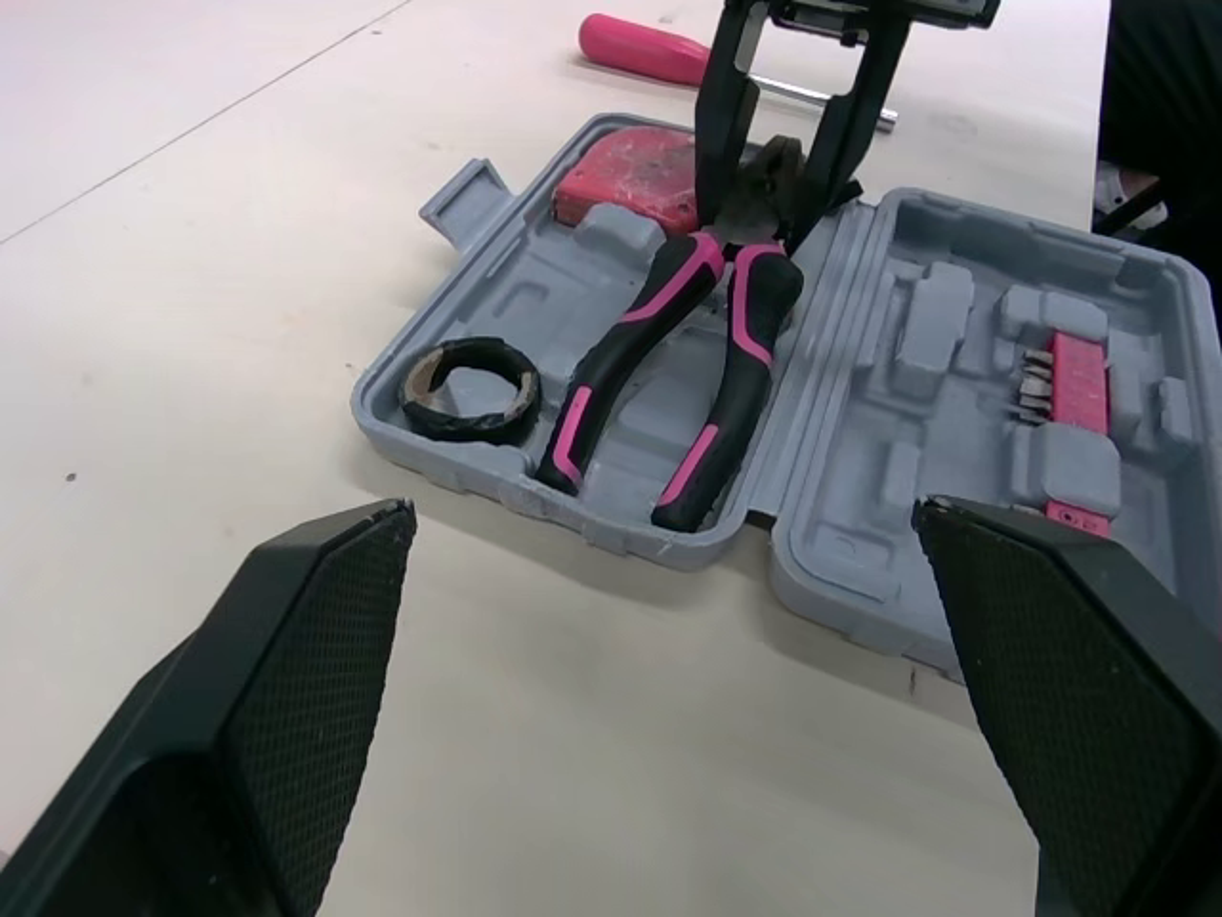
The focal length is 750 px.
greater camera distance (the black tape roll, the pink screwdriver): The pink screwdriver.
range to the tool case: 10.3 in.
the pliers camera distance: 9.8 in.
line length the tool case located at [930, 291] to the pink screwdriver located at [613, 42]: 9.1 in.
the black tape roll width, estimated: 1.7 in.
